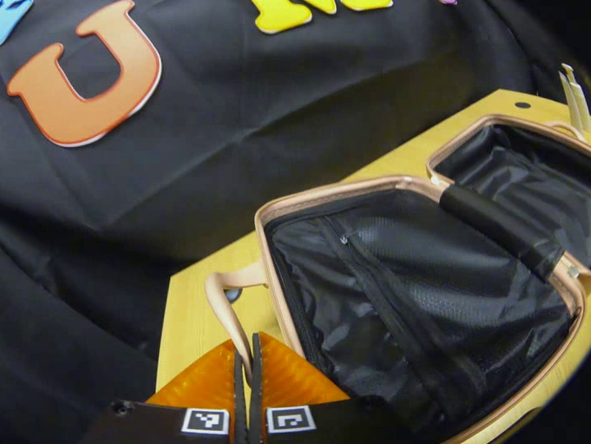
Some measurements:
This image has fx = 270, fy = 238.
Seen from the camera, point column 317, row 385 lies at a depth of 0.09 metres.
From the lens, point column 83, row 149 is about 0.30 metres away.
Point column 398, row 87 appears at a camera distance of 0.42 metres.
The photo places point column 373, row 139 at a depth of 0.46 metres.
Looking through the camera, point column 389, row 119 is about 0.45 metres away.
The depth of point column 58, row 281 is 0.33 metres.
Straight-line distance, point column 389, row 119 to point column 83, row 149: 0.55 metres.
